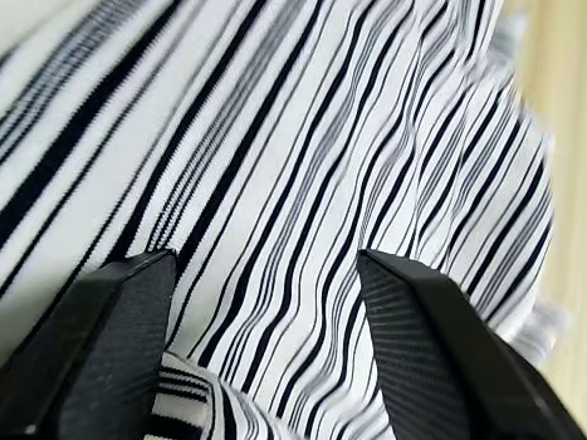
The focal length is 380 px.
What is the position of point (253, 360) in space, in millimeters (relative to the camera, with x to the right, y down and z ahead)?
(-14, 47, 126)

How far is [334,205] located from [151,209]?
0.239 ft

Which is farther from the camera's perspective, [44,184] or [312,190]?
[312,190]

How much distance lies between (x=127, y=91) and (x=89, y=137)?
0.049 ft

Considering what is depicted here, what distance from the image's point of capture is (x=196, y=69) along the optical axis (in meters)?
0.105

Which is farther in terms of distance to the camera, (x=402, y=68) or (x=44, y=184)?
(x=402, y=68)

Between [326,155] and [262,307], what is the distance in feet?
0.200

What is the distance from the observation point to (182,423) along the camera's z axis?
86mm

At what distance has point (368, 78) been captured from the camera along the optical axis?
161 mm

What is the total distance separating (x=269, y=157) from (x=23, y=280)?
0.076 m

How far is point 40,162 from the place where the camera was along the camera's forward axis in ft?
0.259

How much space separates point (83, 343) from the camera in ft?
0.188

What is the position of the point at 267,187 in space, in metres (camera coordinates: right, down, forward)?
(-0.009, -0.010, 0.125)

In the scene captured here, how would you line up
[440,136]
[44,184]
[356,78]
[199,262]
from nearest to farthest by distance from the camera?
[44,184]
[199,262]
[356,78]
[440,136]

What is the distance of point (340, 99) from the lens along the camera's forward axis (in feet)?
0.489

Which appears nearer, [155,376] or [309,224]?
[155,376]

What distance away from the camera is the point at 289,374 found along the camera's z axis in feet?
0.463

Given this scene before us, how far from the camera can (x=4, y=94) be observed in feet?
0.246

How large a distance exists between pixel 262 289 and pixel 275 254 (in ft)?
0.042

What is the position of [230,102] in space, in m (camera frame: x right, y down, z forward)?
(-0.019, -0.035, 0.114)

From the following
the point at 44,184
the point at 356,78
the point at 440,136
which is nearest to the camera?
the point at 44,184

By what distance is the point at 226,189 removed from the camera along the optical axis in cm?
11.4
